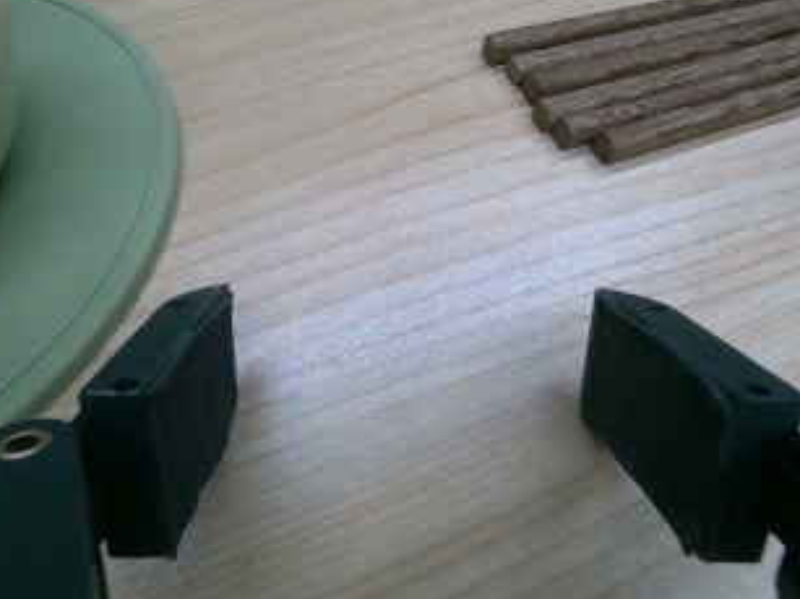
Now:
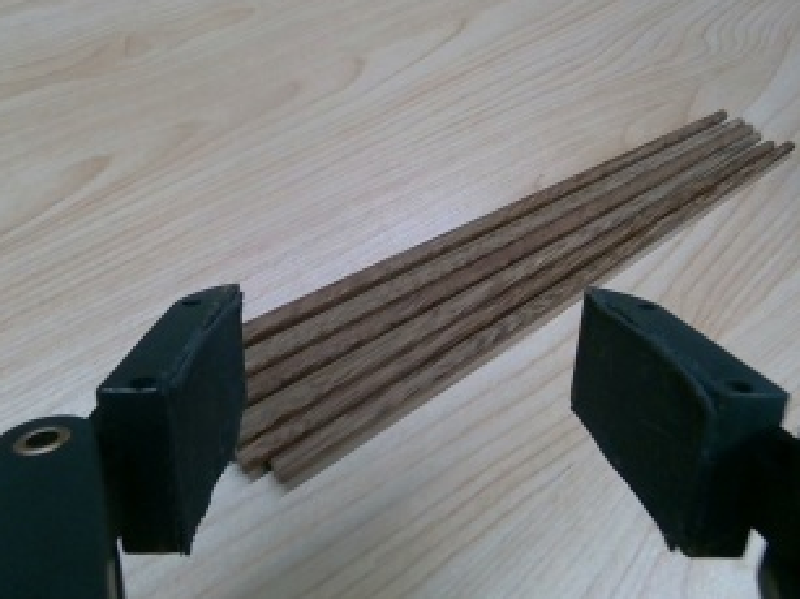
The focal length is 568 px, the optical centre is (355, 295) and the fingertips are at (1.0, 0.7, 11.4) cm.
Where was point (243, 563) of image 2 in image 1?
[564, 223]
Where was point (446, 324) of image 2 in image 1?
out of view
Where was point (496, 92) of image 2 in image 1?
out of view
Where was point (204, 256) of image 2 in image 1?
out of view
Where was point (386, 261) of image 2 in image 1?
out of view
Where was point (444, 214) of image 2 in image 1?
out of view
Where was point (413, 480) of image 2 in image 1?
[760, 188]
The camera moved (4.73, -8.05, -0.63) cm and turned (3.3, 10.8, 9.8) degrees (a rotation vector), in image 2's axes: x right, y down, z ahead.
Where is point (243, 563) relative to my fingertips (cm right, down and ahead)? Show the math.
Match in image 1: (564, 223)
Lens distortion: small
Corrected for the turn = (564, 223) rotated by (-3.3, -10.8, -9.8) degrees = (437, 235)
Parallax in y = 235 - 563 = -328 px
Pixels from centre = 235 - 295 = -60 px
Depth = (focal length * move down - pixels from centre * move ahead) / parallax = (568 * (-8.05) - (-60) * (-0.63)) / (-328) = (-4572.4 - 37.8) / (-328) = -4610.2 / (-328) = 14.1 cm
Right of the camera = (x - centre x) * depth / focal length = (243 - 355) * 14.1 / 568 = -2.8 cm
Down from the camera = (y - centre y) * depth / focal length = (563 - 295) * 14.1 / 568 = 6.7 cm
Offset = (right, down, depth) - fingertips = (-2.8, 6.7, 14.1) - (1.0, 0.7, 11.4) = (-3.8, 6.0, 2.7) cm
Between the fingers? no
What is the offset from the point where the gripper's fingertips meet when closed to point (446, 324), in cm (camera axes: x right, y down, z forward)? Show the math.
Match in image 1: out of view, so can't triangulate
Estimated depth ≈ 17.7 cm
Right of the camera = (x - centre x) * depth / focal length = (446 - 355) * 17.7 / 568 = 2.8 cm
Down from the camera = (y - centre y) * depth / focal length = (324 - 295) * 17.7 / 568 = 0.9 cm
Offset = (right, down, depth) - fingertips = (2.8, 0.9, 17.7) - (1.0, 0.7, 11.4) = (1.8, 0.2, 6.3) cm
Between the fingers? no
